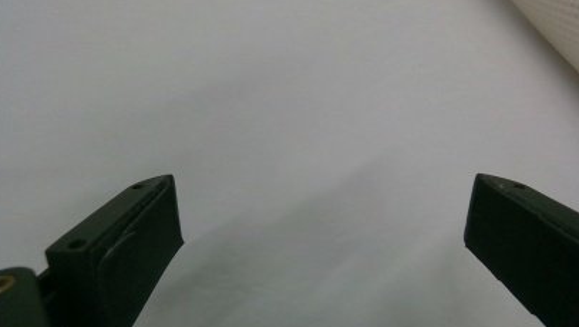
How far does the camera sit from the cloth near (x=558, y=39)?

194 mm

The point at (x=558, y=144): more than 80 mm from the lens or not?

yes

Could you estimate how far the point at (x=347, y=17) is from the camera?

198 mm

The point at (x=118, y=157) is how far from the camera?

139 mm

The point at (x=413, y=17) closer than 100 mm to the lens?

no

